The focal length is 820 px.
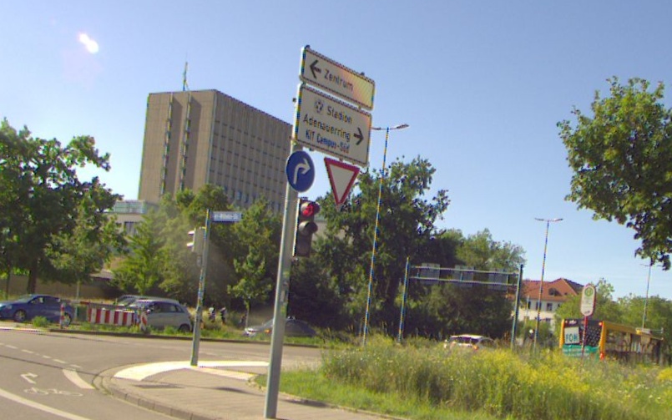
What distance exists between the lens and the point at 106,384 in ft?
47.7

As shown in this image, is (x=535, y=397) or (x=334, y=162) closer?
(x=334, y=162)

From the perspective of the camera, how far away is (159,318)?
36.9 m

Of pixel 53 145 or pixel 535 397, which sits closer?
pixel 535 397

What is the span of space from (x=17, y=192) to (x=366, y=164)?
43669 millimetres

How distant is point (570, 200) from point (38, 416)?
20307mm

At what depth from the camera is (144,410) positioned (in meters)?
12.5

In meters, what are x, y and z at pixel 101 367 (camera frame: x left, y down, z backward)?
(4.98, 3.22, -17.39)

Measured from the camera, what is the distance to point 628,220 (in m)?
25.6

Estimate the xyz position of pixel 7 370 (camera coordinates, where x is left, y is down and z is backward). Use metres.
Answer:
(6.12, 2.87, -15.31)

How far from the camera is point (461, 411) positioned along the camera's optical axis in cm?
1404

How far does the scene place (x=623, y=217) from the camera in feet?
90.5

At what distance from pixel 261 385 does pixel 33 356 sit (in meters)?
5.36

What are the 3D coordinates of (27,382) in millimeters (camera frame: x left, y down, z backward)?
(5303, 2845, -14093)

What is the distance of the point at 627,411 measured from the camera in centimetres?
1288

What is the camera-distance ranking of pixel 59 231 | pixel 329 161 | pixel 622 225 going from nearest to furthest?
pixel 329 161, pixel 622 225, pixel 59 231

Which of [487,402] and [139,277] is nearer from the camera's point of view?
[487,402]

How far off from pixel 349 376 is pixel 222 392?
2672mm

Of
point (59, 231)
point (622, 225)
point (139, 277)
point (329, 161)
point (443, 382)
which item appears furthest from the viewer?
point (139, 277)

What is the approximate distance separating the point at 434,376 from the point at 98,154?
1853 inches

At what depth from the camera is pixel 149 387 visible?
14728mm

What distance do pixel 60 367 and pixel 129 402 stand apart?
4137 mm

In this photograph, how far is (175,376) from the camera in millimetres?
17019
